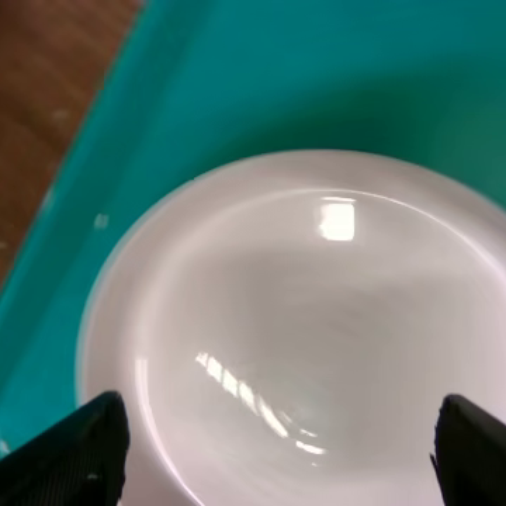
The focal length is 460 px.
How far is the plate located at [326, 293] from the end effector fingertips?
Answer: 0.079 m
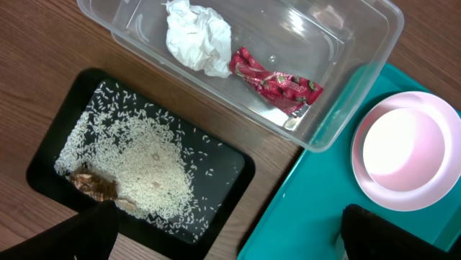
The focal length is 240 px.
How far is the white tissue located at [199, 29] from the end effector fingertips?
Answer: 0.271 m
